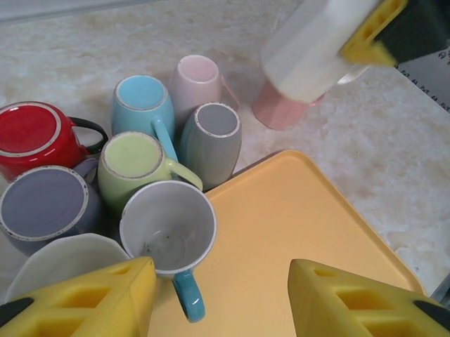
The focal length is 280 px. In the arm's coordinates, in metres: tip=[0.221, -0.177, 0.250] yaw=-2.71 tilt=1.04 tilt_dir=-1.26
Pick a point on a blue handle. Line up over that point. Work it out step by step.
Blue handle: pixel (186, 288)
Going straight down, the gripper lands at: (175, 323)
Error right in the image ≈ 0.002 m
Error up in the image ≈ 0.020 m
Image right, in the arm's axes = (cos(yaw), sin(yaw)) = (cos(-2.71), sin(-2.71)) = (-0.908, -0.418)
Image up, in the arm's axes = (-sin(yaw), cos(yaw)) = (0.418, -0.908)
Move = error right · image right + error up · image up = 0.002 · (-0.908, -0.418) + 0.020 · (0.418, -0.908) = (0.007, -0.019) m
New position = tip + move = (0.221, -0.177) + (0.007, -0.019) = (0.228, -0.196) m
Length of the move = √(0.007² + (-0.019)²) = 0.02025 m
Lined up to begin with (within 0.02 m)? 0.02025 ≥ 0.02, so no
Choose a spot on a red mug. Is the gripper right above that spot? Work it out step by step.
Red mug: pixel (38, 137)
Going straight down, the gripper lands at: (175, 323)
Error right in the image ≈ -0.158 m
Error up in the image ≈ 0.154 m
Image right, in the arm's axes = (cos(yaw), sin(yaw)) = (cos(-2.71), sin(-2.71)) = (-0.908, -0.418)
Image up, in the arm's axes = (-sin(yaw), cos(yaw)) = (0.418, -0.908)
Move = error right · image right + error up · image up = -0.158 · (-0.908, -0.418) + 0.154 · (0.418, -0.908) = (0.208, -0.074) m
New position = tip + move = (0.221, -0.177) + (0.208, -0.074) = (0.429, -0.251) m
Length of the move = √(0.208² + (-0.074)²) = 0.221 m
Lined up (within 0.02 m)? 0.221 ≥ 0.02, so no
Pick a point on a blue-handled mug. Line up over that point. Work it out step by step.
Blue-handled mug: pixel (143, 108)
Going straight down, the gripper lands at: (175, 323)
Error right in the image ≈ -0.060 m
Error up in the image ≈ 0.194 m
Image right, in the arm's axes = (cos(yaw), sin(yaw)) = (cos(-2.71), sin(-2.71)) = (-0.908, -0.418)
Image up, in the arm's axes = (-sin(yaw), cos(yaw)) = (0.418, -0.908)
Move = error right · image right + error up · image up = -0.060 · (-0.908, -0.418) + 0.194 · (0.418, -0.908) = (0.136, -0.151) m
New position = tip + move = (0.221, -0.177) + (0.136, -0.151) = (0.357, -0.328) m
Length of the move = √(0.136² + (-0.151)²) = 0.203 m
Lined up to begin with (within 0.02 m)? 0.203 ≥ 0.02, so no
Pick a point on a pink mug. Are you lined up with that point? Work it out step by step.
Pink mug: pixel (195, 83)
Going straight down, the gripper lands at: (175, 323)
Error right in the image ≈ -0.007 m (measured in the arm's xy plane; from this camera angle, the point appears right of the landing spot)
Error up in the image ≈ 0.246 m
Image right, in the arm's axes = (cos(yaw), sin(yaw)) = (cos(-2.71), sin(-2.71)) = (-0.908, -0.418)
Image up, in the arm's axes = (-sin(yaw), cos(yaw)) = (0.418, -0.908)
Move = error right · image right + error up · image up = -0.007 · (-0.908, -0.418) + 0.246 · (0.418, -0.908) = (0.109, -0.220) m
New position = tip + move = (0.221, -0.177) + (0.109, -0.220) = (0.330, -0.397) m
Length of the move = √(0.109² + (-0.220)²) = 0.246 m
Lined up (within 0.02 m)? 0.246 ≥ 0.02, so no
